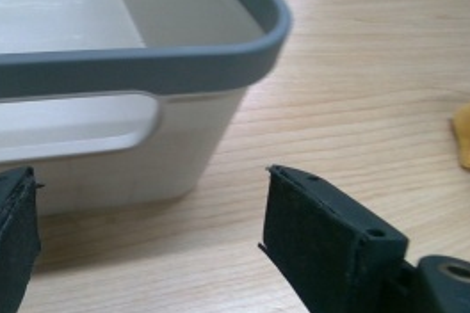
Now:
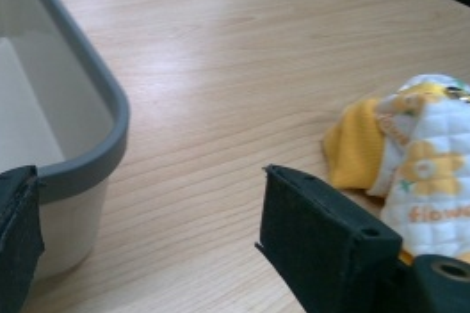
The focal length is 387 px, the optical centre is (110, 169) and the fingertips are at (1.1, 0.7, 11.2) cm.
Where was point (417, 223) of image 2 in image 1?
out of view
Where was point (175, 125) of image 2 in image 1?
[284, 82]
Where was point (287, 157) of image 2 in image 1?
[409, 130]
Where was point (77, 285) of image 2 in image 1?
[180, 215]
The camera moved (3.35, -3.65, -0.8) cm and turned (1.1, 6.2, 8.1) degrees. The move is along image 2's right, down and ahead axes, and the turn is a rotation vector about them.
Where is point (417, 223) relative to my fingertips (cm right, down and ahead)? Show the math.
Match in image 1: out of view, so can't triangulate
Depth ≈ 20.3 cm
Right of the camera ≈ 16.3 cm
Down from the camera ≈ 2.8 cm
Offset = (right, down, depth) − fingertips = (16.3, 2.8, 20.3) − (1.1, 0.7, 11.2) = (15.2, 2.1, 9.1) cm
Between the fingers? no
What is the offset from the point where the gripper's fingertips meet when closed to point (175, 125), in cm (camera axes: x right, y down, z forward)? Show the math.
Match in image 1: (284, 82)
Lens distortion: small
Corrected for the turn = (284, 82) rotated by (-1.1, -6.2, -8.1) degrees = (223, 73)
Parallax in y = 73 − 125 = -52 px
Pixels from centre = 73 − 169 = -96 px
Depth = (focal length × move down − pixels from centre × move ahead) ÷ parallax = (387 × (-3.65) − (-96) × (-0.8)) ÷ (-52) = (-1412.55 − 76.8) ÷ (-52) = -1489.35 ÷ (-52) = 28.6 cm
Right of the camera = (x − centre x) × depth ÷ focal length = (175 − 110) × 28.6 ÷ 387 = 4.8 cm
Down from the camera = (y − centre y) × depth ÷ focal length = (125 − 169) × 28.6 ÷ 387 = -3.3 cm
Offset = (right, down, depth) − fingertips = (4.8, -3.3, 28.6) − (1.1, 0.7, 11.2) = (3.7, -4.0, 17.4) cm
Between the fingers? no
